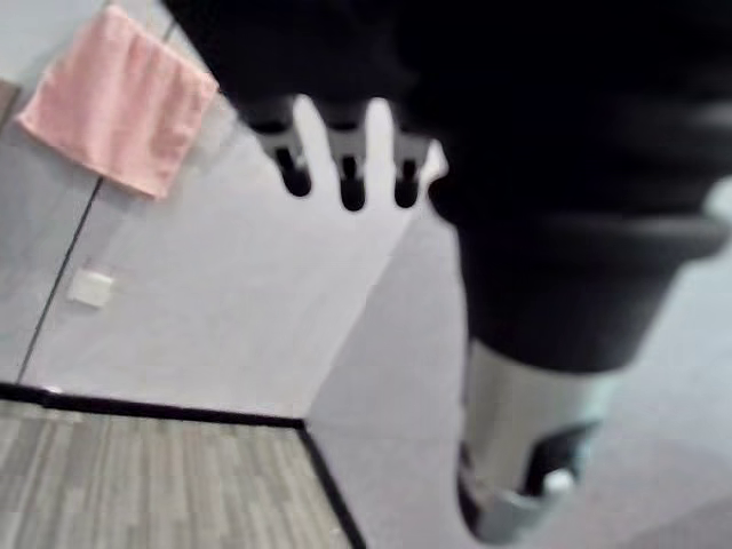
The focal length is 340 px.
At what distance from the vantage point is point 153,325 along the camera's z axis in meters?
0.986

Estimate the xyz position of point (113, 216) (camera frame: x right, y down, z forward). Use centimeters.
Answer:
(-64.9, -16.0, 85.5)

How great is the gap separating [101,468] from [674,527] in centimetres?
120.5

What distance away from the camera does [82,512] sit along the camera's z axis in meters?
0.735

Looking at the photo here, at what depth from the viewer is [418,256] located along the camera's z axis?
49.64 inches

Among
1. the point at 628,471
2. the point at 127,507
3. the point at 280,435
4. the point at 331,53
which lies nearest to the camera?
the point at 331,53

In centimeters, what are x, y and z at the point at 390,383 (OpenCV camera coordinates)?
(4.6, 33.7, 114.6)

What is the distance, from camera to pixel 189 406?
1.112 m

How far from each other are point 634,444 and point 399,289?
2.611 ft

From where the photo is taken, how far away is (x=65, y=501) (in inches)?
29.07

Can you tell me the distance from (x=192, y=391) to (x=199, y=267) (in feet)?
1.358

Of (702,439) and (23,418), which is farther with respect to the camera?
(23,418)

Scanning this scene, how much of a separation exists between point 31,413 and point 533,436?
130.7 cm

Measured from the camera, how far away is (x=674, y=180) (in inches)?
1.73

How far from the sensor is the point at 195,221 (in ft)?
3.133

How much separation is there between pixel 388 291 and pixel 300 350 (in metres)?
0.397

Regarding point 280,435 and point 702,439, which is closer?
point 702,439

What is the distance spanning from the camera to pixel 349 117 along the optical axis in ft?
0.315

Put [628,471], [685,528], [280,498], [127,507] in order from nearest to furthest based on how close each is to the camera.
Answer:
[685,528] < [628,471] < [127,507] < [280,498]

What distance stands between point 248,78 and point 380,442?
3.802ft

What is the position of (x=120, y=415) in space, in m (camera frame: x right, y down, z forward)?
(-0.765, 0.400, 1.031)

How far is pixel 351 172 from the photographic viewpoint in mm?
141

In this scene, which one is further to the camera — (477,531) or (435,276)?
(435,276)
